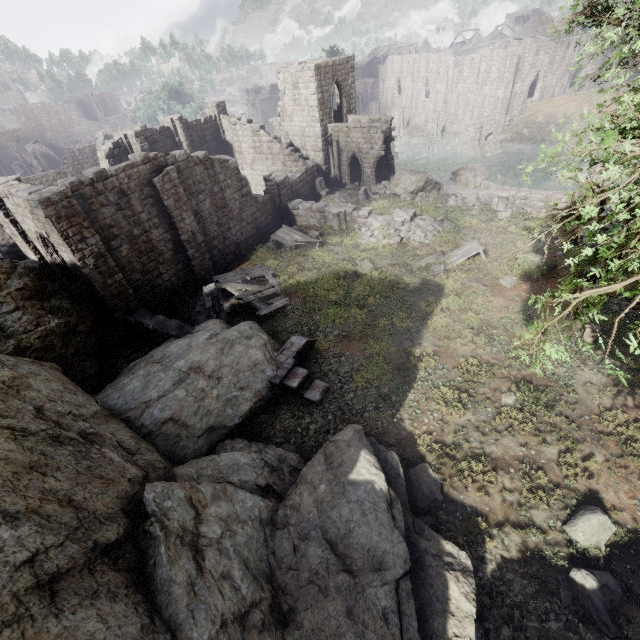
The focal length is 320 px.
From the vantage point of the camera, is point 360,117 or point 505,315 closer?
point 505,315

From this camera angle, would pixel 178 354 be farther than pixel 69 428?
Yes

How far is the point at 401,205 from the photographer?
24781mm

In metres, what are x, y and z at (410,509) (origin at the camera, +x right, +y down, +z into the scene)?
(2.14, 4.49, 7.58)

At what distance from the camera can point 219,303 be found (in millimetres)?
17156

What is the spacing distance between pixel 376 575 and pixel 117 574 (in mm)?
4553

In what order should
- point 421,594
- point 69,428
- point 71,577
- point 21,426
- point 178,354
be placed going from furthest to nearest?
1. point 178,354
2. point 69,428
3. point 21,426
4. point 421,594
5. point 71,577

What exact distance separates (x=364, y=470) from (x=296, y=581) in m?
2.67

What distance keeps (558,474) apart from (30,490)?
1174 centimetres

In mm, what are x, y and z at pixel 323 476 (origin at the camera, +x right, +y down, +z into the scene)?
(88, 3920, 8016)

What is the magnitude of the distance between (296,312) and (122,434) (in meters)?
9.02

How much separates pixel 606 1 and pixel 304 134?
30.8m

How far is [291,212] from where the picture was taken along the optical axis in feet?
82.2

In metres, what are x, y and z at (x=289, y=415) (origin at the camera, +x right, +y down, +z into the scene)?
(-1.08, 3.39, 11.38)

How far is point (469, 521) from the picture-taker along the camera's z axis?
26.1ft

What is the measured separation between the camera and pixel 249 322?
1349 centimetres

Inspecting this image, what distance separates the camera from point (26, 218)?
47.6ft

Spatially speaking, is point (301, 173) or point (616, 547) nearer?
point (616, 547)

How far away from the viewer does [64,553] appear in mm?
5000

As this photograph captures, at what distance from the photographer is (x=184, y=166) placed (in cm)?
1728

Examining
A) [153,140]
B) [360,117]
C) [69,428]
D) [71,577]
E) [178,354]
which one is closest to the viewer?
[71,577]

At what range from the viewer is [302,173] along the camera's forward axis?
26.4 m

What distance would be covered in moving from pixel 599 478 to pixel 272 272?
16777 mm
